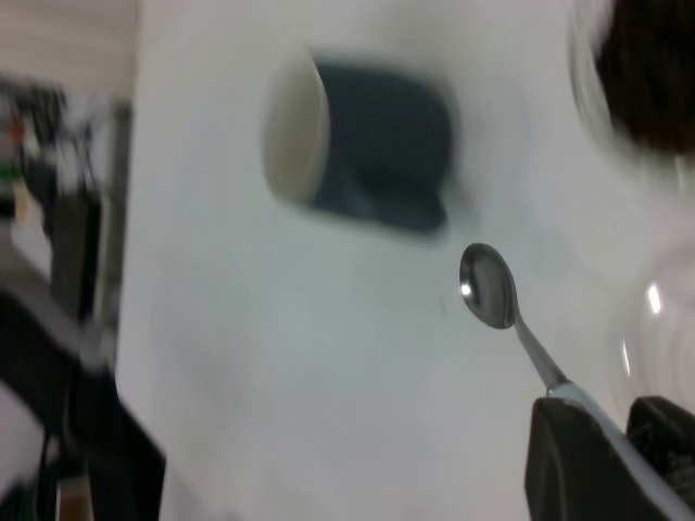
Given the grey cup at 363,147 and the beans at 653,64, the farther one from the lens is the grey cup.
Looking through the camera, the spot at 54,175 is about 172 centimeters away.
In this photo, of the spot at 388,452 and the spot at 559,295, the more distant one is the spot at 388,452.
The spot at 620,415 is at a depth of 30 centimeters.
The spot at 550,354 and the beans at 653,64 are 16 centimeters apart.
